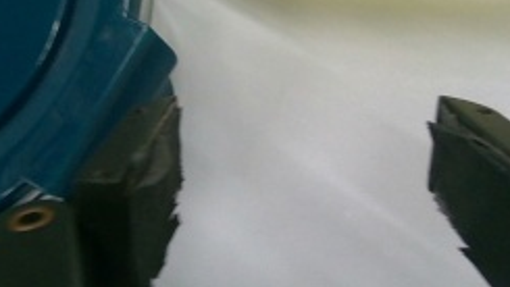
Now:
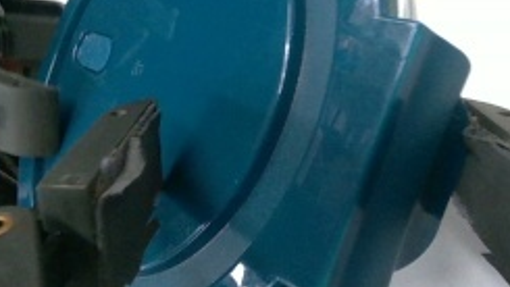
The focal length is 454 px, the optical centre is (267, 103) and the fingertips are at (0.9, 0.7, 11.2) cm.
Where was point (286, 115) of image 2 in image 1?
[43, 77]
